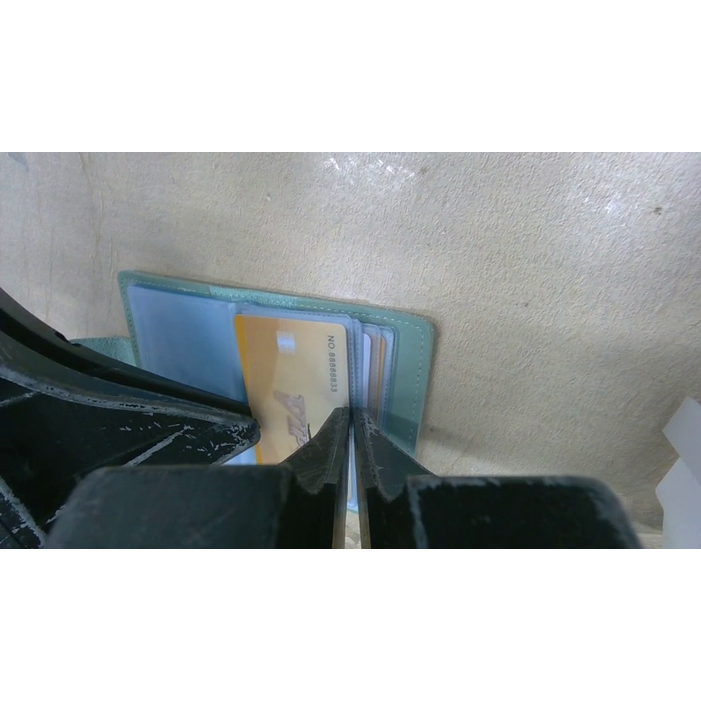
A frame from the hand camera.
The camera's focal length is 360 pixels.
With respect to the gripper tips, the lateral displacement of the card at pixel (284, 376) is 30 mm to the left.
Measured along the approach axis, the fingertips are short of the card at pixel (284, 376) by 20 mm.
